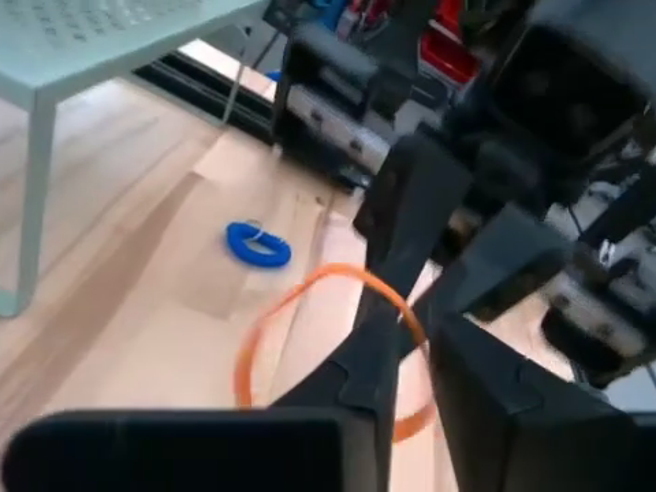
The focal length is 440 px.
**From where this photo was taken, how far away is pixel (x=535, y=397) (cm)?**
around 5.8 centimetres

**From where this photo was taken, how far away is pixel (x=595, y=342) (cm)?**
around 17.5 centimetres

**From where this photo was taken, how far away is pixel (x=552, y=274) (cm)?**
around 14.4 centimetres

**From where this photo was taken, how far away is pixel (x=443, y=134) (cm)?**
around 16.2 centimetres

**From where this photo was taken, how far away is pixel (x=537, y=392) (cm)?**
around 6.0 centimetres

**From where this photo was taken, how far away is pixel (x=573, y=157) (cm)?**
around 15.4 centimetres

